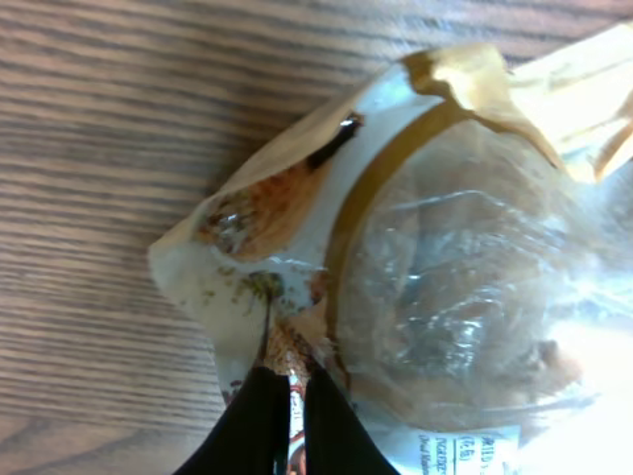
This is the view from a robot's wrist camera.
<question>Tell me if the surface at (627, 126) is nearer to the camera than 2 inches.
1. No 2. Yes</question>
<answer>1</answer>
<question>Looking at this photo, what's the depth of the surface at (306, 211)?
1. 14.4 inches 2. 4.0 inches 3. 7.6 inches</question>
<answer>2</answer>
<question>Distance between the surface at (234, 207) and the surface at (627, 126) please
1. 2.1 inches 2. 3.8 inches</question>
<answer>2</answer>
